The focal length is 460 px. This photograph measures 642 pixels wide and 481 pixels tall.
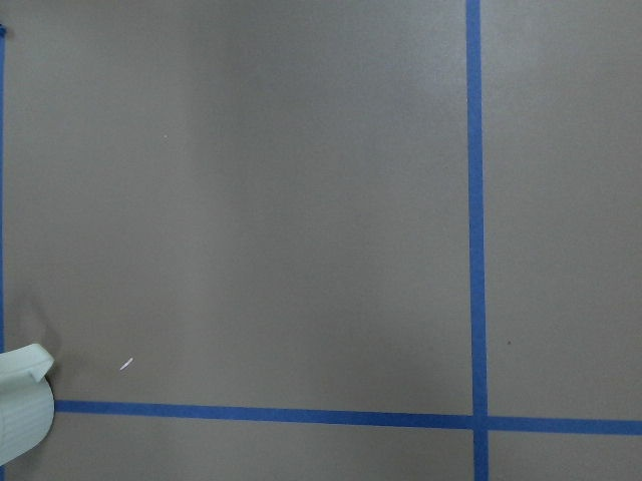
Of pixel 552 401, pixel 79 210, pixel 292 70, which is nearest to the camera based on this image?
pixel 552 401

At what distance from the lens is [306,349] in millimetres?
354

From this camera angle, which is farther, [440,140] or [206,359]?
[206,359]

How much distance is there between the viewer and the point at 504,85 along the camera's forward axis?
1.108 feet

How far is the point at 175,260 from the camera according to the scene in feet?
1.227

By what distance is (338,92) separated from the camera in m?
0.357

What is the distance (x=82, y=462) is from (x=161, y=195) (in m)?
0.230

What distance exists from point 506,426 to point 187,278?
0.264 meters

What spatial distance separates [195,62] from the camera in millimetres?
377

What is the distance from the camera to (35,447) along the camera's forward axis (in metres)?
0.388

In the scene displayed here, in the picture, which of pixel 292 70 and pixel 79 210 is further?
pixel 79 210

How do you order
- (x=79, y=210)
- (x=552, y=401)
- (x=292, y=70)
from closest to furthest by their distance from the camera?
(x=552, y=401)
(x=292, y=70)
(x=79, y=210)

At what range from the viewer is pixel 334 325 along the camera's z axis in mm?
352

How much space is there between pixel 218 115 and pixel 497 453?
33.0 centimetres

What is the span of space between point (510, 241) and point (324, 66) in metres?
0.192

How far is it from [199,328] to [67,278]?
0.406 ft

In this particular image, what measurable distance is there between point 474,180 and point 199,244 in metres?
0.218

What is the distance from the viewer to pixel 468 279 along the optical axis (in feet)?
1.107

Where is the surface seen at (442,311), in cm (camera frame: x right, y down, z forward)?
(8.9, 5.3, 34.0)

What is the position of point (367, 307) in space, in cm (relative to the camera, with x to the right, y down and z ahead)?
(3.5, 5.1, 34.8)

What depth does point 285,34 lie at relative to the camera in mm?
366

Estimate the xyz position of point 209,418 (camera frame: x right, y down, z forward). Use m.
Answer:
(-0.088, 0.142, 0.365)

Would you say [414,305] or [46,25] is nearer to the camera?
[414,305]
